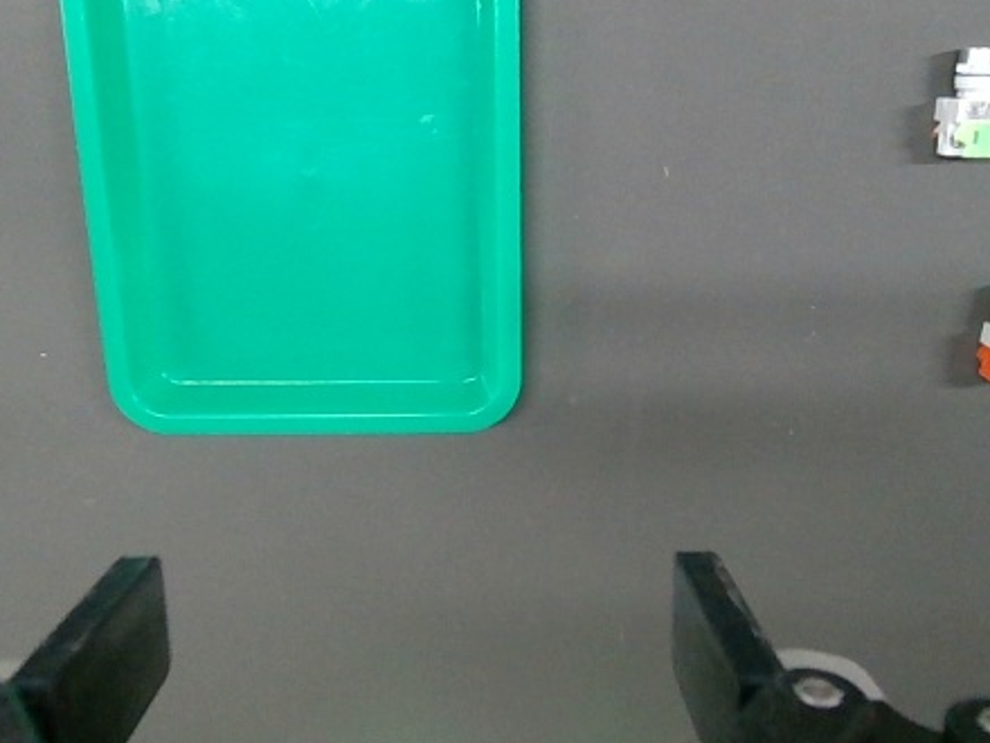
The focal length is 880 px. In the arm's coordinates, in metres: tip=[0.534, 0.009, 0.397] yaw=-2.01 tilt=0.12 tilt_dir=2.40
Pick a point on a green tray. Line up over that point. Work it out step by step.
Green tray: pixel (293, 48)
Spot straight below the gripper: (483, 251)
Offset right in the image ≈ -0.115 m
Offset up in the image ≈ 0.127 m
Image right, in the arm's axes = (cos(yaw), sin(yaw)) = (cos(-2.01), sin(-2.01)) = (-0.425, -0.905)
Image up, in the arm's axes = (-sin(yaw), cos(yaw)) = (0.905, -0.425)
Move = offset right · image right + offset up · image up = -0.115 · (-0.425, -0.905) + 0.127 · (0.905, -0.425) = (0.164, 0.050) m
Target = tip + move = (0.534, 0.009) + (0.164, 0.050) = (0.698, 0.059) m
Distance to move = √(0.164² + 0.050²) = 0.171 m
Already lined up (within 0.02 m)? 0.171 ≥ 0.02, so no
